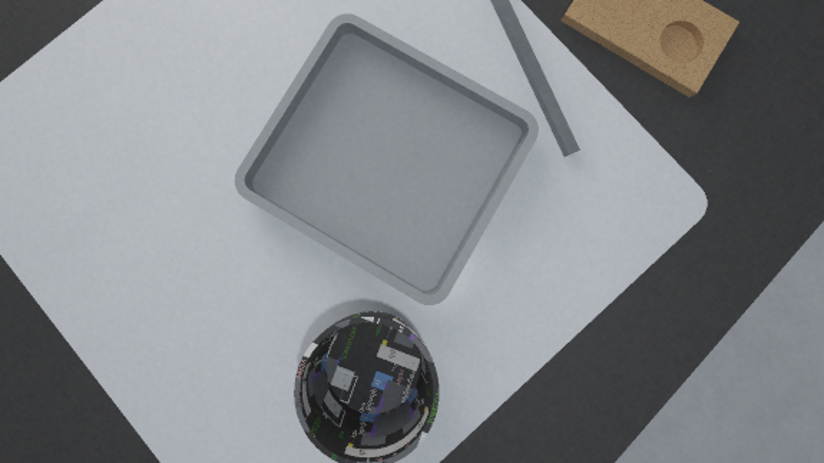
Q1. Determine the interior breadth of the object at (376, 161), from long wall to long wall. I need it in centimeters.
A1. 13.8

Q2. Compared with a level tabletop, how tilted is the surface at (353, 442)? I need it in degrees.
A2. 85

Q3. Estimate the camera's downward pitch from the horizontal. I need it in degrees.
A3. 89

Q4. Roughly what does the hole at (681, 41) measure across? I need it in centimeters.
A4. 3.2

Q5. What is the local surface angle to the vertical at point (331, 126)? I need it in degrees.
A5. 90

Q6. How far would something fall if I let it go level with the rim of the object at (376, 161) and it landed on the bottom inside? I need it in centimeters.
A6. 1.7

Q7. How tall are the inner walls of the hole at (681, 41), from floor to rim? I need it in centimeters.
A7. 0.8

